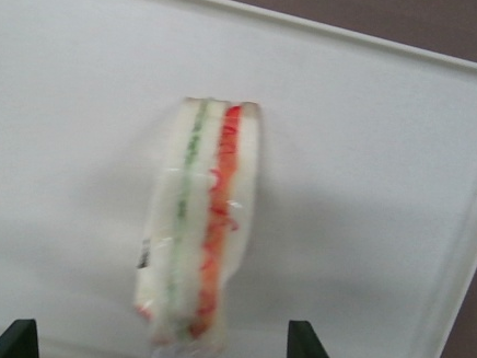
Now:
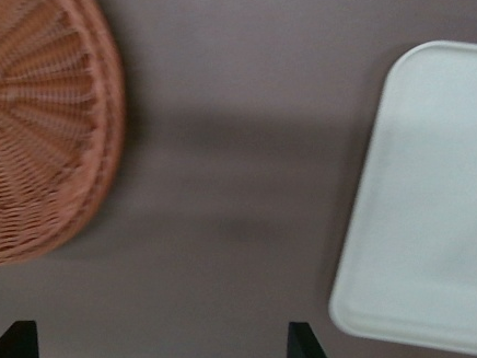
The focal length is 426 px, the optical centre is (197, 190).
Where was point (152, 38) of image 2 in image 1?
out of view
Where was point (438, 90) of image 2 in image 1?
[2, 14]
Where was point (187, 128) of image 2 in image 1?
out of view
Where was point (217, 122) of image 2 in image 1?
out of view
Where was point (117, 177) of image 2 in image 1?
out of view
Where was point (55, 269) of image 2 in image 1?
out of view
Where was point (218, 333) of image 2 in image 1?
out of view
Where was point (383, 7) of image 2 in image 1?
out of view
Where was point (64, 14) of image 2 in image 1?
out of view
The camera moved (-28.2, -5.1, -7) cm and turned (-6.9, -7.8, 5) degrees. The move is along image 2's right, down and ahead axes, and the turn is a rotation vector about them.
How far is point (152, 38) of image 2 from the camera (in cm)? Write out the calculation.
In image 1: out of view, so can't triangulate
Depth by eye ≈ 34.2 cm
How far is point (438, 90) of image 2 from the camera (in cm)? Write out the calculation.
In image 1: (2, 14)
Lens distortion: small
Corrected for the turn = (2, 14) rotated by (6.9, 7.8, -5) degrees = (43, -22)
Shift in x = 43 − 438 = -395 px
Pixels from centre = 43 − 197 = -154 px
Depth = (focal length × move right − pixels from centre × move ahead) / shift = (426 × (-28.2) − (-154) × (-7)) / (-395) = (-12013.2 − 1078) / (-395) = -13091.2 / (-395) = 33.1 cm
